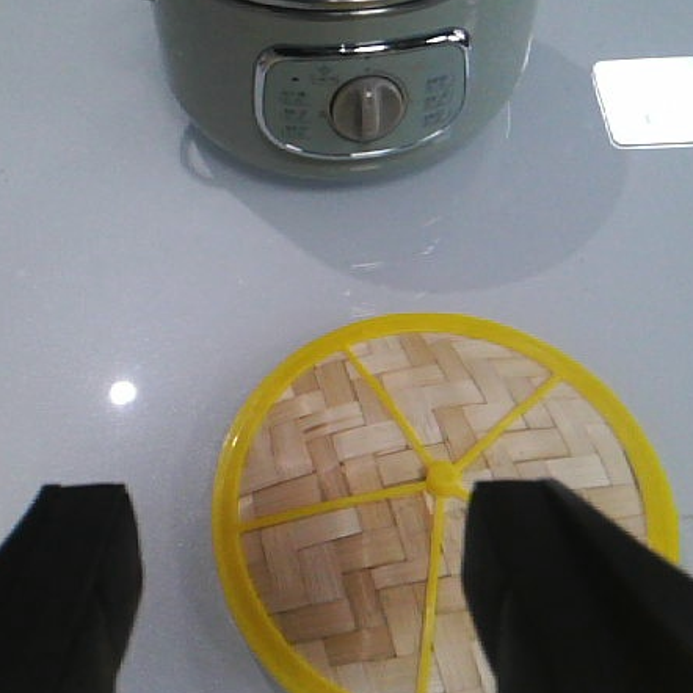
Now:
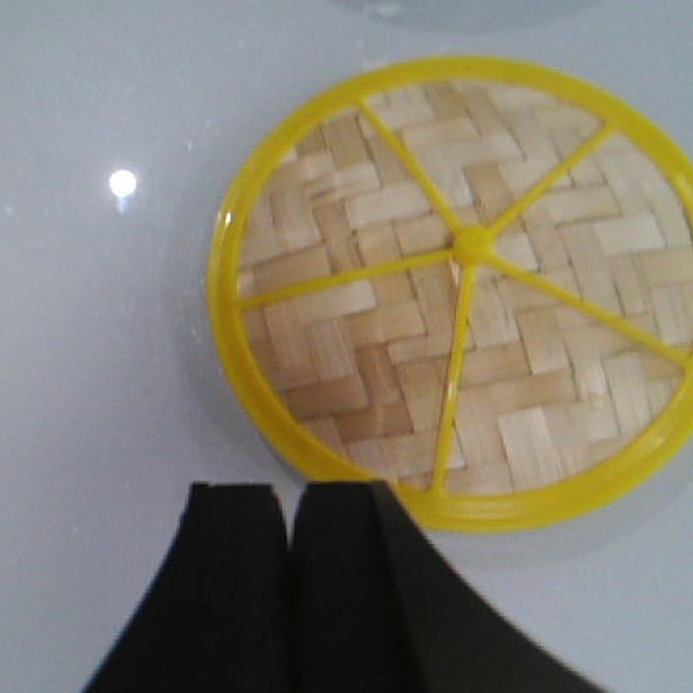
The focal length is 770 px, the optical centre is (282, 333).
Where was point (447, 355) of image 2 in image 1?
[424, 580]
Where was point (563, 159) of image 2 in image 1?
[518, 404]
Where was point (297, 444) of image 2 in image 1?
[289, 664]
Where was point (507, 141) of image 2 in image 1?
[470, 387]
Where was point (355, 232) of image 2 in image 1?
[342, 464]
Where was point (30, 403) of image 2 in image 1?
hidden
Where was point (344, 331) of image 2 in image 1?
[332, 555]
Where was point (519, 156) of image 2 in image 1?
[480, 399]
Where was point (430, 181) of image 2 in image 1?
[406, 421]
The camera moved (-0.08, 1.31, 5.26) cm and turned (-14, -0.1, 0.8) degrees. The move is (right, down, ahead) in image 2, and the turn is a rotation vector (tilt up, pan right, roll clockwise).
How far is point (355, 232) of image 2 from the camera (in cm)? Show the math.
Match in image 1: (342, 464)
Lens distortion: small
Corrected for the turn = (342, 464) rotated by (14, 0.1, -0.8) degrees = (343, 274)
Shift in y = 274 - 232 = 42 px
Pixels from centre = 274 - 333 = -59 px
Depth = (focal length * move down - pixels from centre * move ahead) / shift = (770 * 1.31 - (-59) * 5.26) / 42 = (1008.7 - (-310.34)) / 42 = 1319.04 / 42 = 31.4 cm
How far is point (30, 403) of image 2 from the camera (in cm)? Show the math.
Match in image 1: hidden, so can't triangulate
Estimated depth: about 34.8 cm
